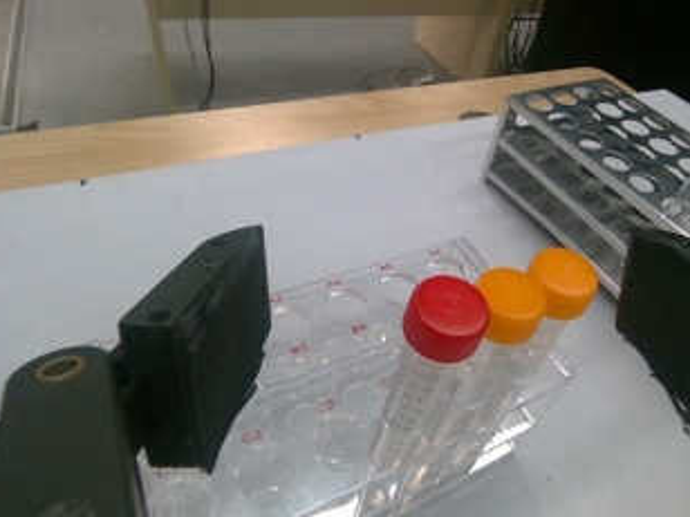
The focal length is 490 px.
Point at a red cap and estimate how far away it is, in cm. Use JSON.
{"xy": [449, 309], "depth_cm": 12.1}
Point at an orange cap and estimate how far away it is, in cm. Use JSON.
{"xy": [511, 289], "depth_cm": 13.7}
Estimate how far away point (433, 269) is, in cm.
21.0
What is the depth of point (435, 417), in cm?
15.6
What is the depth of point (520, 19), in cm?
175.3
